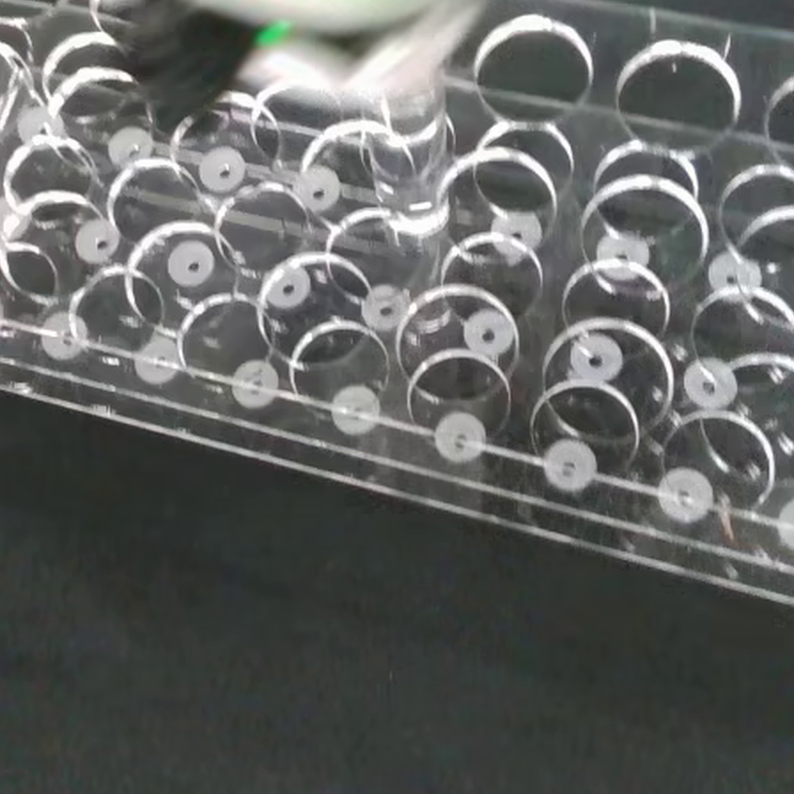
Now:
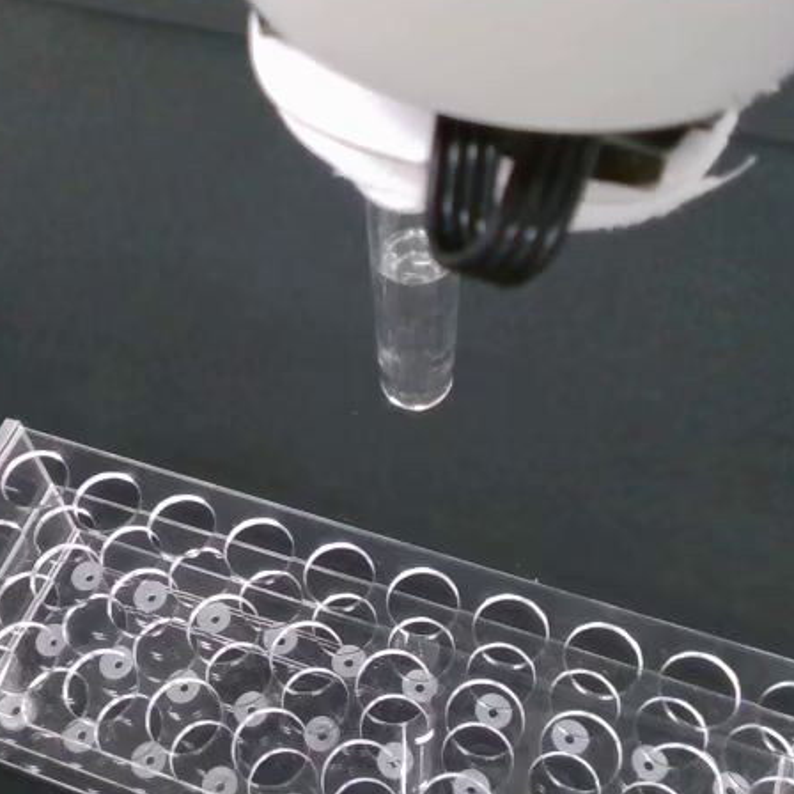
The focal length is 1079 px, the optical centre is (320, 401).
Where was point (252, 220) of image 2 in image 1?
out of view
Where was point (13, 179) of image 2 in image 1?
out of view
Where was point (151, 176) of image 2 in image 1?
out of view
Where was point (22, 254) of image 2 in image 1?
out of view
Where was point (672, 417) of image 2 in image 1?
out of view
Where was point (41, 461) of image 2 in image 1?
out of view
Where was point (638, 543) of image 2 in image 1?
out of view
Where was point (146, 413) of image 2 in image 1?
out of view
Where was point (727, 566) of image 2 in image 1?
out of view
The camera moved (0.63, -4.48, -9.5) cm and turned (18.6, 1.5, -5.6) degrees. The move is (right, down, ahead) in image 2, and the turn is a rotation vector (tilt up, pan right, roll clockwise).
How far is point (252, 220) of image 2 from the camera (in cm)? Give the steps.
In image 1: out of view, so can't triangulate
Depth by eye ≈ 46.8 cm
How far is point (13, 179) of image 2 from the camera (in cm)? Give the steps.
In image 1: out of view, so can't triangulate
Depth by eye ≈ 48.9 cm
